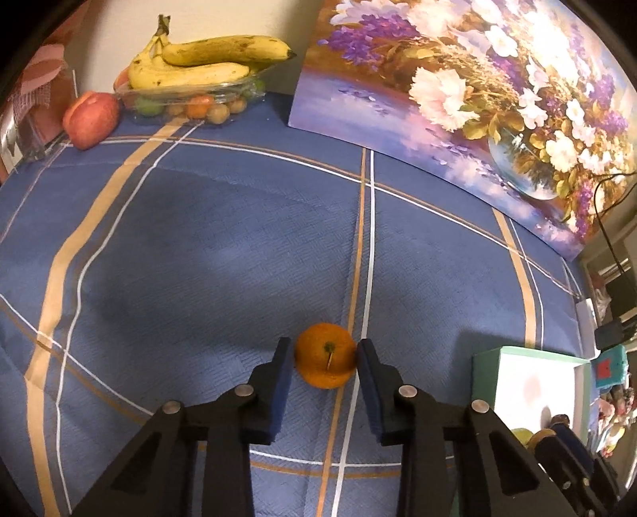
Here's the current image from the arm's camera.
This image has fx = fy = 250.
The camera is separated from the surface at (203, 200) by 6.5 inches.
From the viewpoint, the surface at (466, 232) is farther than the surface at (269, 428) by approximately 6.3 inches.
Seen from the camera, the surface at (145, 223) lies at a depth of 5.7 inches.
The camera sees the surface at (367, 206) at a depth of 7.8 inches.
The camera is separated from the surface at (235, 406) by 2.7 inches.
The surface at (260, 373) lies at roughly 3.5 inches from the camera.
